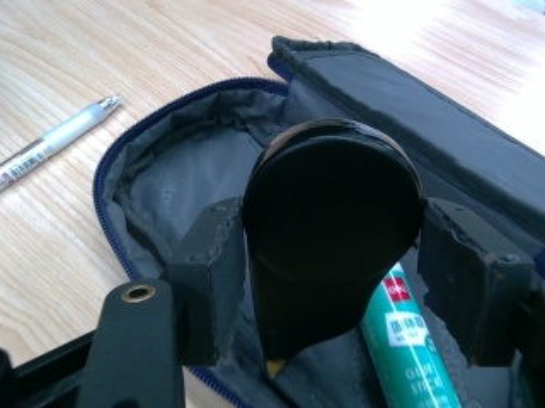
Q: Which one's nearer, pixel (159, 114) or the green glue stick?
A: the green glue stick
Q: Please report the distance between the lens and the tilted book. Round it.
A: not in this picture
